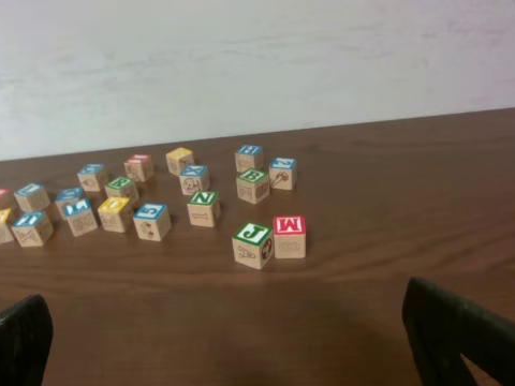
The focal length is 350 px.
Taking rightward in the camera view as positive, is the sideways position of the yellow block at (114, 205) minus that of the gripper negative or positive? Negative
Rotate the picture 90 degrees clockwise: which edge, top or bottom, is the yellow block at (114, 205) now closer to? Top
